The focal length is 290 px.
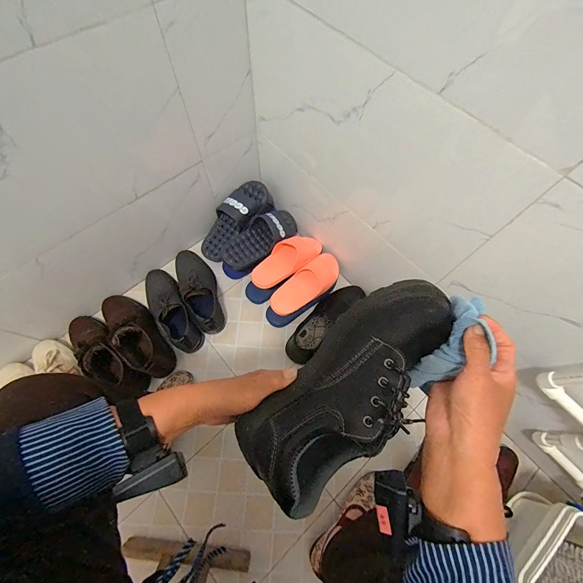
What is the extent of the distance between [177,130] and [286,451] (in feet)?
2.12

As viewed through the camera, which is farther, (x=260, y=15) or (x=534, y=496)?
(x=534, y=496)

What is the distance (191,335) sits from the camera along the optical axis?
0.75 m

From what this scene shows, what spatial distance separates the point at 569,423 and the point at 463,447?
1.714 ft

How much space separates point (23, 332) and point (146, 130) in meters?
0.59

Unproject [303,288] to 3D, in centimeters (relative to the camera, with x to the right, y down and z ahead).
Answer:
(3.3, -0.8, 77.1)

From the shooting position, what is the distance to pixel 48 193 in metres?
0.54

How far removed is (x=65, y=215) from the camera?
1.928ft

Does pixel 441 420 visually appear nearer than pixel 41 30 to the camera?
Yes

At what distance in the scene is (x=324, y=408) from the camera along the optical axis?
28.6 centimetres

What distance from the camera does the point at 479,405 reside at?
257 millimetres

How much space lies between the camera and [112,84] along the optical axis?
492 mm

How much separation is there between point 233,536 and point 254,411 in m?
0.56

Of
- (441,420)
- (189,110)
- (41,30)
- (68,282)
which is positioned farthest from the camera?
(68,282)

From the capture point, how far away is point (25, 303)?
67.5 cm

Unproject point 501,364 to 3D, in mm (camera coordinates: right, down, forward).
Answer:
(212, 73, 294)

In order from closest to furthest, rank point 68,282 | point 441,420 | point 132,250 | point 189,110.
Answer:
1. point 441,420
2. point 189,110
3. point 68,282
4. point 132,250

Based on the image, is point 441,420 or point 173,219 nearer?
point 441,420

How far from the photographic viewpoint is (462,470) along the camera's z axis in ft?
0.81

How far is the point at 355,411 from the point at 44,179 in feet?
2.09

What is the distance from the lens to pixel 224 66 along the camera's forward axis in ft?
1.91

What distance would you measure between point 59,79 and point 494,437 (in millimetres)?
713

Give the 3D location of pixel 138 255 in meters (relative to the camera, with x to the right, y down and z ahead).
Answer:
(-0.425, -0.101, 0.811)
